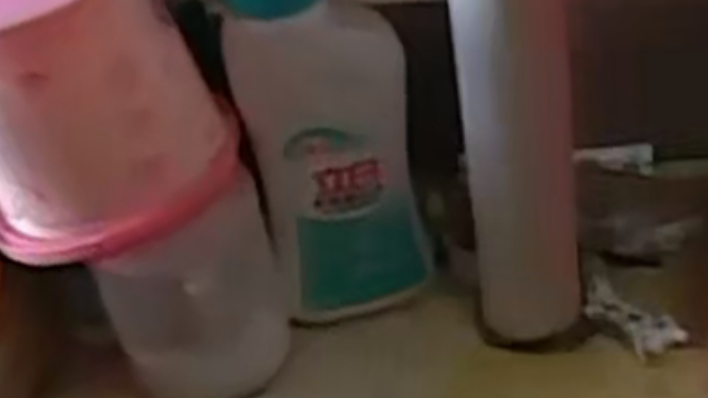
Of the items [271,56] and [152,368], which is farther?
[152,368]

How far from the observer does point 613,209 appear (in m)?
0.805

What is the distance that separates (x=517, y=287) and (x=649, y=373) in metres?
0.105

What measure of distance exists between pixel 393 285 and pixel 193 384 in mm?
130

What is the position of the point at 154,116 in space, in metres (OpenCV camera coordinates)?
(-0.099, -0.041, 0.681)

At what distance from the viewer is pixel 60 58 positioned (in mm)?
642

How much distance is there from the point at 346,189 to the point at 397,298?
0.292 ft

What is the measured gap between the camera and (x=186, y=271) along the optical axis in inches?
28.17

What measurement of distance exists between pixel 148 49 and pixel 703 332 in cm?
38.8

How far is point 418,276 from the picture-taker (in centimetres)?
80.4

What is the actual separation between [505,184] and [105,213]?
217 millimetres

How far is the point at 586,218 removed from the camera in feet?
2.654

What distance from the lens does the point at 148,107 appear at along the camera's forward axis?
680mm

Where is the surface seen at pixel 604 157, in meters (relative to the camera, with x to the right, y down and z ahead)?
(0.152, -0.025, 0.808)

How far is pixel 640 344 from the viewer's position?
764 millimetres

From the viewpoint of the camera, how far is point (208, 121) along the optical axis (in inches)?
28.50

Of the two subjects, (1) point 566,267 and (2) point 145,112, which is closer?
(2) point 145,112

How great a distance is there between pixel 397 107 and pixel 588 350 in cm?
17.7

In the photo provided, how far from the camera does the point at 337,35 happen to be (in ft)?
2.338

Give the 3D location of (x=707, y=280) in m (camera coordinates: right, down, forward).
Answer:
(0.217, 0.050, 0.817)
